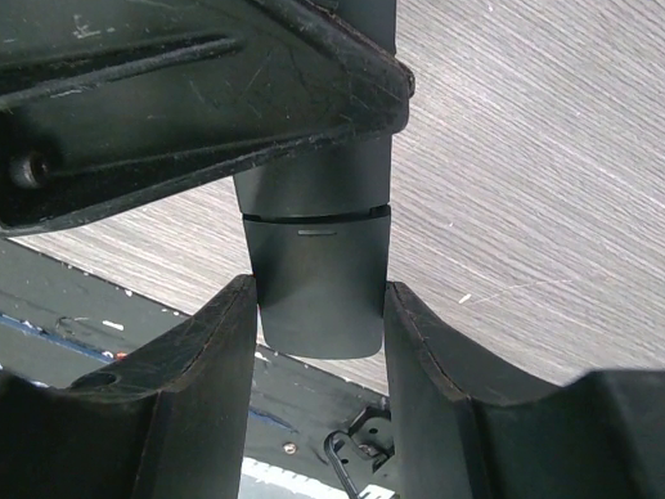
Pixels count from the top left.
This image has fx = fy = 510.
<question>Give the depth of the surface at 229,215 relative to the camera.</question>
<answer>0.276 m</answer>
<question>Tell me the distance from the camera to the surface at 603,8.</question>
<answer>0.217 m</answer>
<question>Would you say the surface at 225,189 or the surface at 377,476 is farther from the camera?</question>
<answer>The surface at 377,476</answer>
